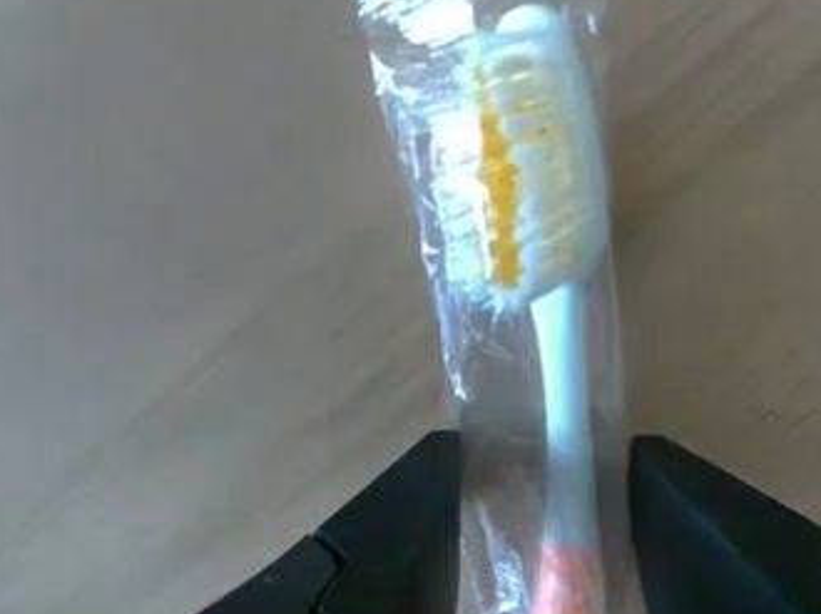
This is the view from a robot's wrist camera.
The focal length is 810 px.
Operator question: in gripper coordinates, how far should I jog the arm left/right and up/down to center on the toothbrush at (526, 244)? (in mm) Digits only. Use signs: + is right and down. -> -3, -31
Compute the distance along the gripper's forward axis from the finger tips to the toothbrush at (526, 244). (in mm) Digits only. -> 5
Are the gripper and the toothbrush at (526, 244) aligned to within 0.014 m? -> No
